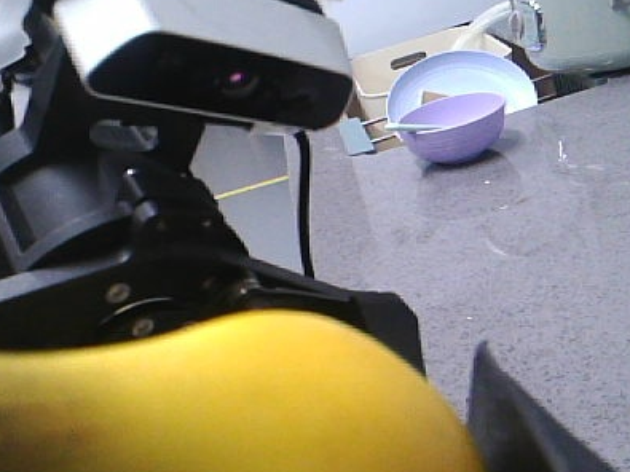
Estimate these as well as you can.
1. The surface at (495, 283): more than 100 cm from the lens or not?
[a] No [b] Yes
a
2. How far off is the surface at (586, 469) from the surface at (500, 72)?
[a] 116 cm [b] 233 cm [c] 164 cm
a
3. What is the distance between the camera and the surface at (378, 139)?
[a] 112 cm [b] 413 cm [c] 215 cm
a
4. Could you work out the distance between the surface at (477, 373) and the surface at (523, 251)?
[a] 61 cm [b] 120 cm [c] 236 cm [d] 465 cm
a
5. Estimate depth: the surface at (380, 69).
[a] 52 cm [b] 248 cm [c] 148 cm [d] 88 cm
c
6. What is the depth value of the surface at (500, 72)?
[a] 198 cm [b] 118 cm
b
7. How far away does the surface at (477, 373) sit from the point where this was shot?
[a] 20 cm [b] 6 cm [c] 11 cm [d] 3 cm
c
